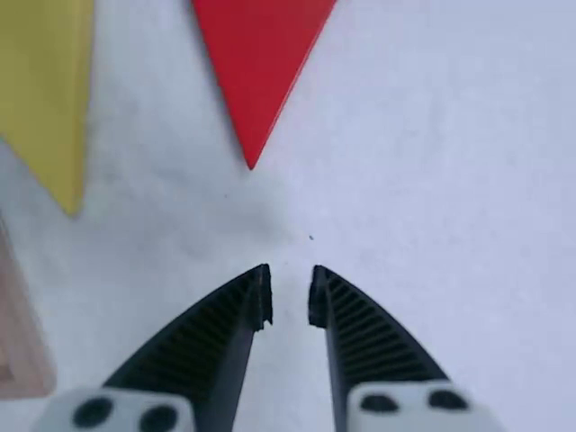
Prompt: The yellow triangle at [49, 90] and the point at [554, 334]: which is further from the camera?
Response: Looks like the point at [554, 334].

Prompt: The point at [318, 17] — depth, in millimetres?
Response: Close to 119 mm.

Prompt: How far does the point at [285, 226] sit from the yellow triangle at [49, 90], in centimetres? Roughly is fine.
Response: ~8 cm

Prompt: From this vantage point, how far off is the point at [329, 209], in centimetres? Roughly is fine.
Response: The depth is 14 cm.

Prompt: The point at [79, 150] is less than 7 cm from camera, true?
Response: No

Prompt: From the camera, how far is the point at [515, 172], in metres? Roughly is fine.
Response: 0.14 m or so.

